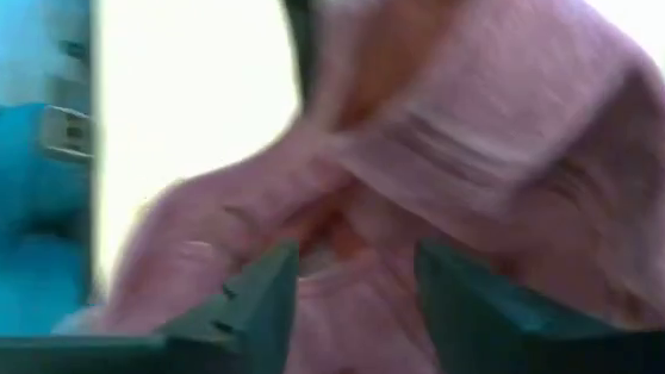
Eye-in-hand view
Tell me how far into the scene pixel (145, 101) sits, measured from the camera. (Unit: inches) about 15.5 inches
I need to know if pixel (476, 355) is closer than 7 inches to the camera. yep
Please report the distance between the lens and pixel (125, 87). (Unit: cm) about 40.2 centimeters
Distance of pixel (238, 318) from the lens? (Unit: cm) about 6.1 centimeters
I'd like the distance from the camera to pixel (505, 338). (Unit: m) about 0.063 meters
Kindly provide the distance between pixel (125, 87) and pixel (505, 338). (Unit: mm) about 439 millimeters
